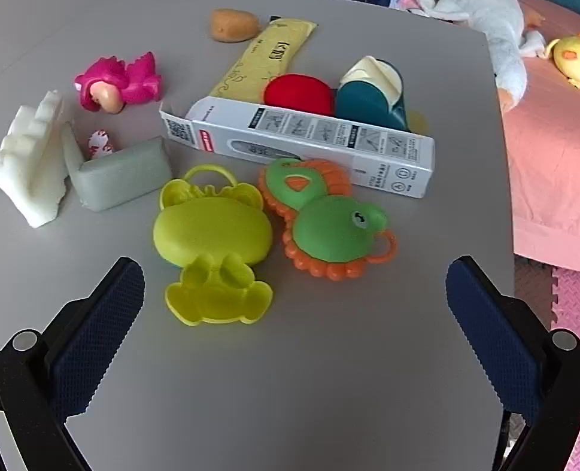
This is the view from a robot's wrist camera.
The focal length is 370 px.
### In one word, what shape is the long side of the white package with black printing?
Rectangular

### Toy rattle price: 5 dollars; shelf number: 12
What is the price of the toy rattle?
The toy rattle costs 5 dollars.

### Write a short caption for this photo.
Assorted small items on a grey table

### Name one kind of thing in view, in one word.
Box

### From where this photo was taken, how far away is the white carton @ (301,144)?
19.6cm

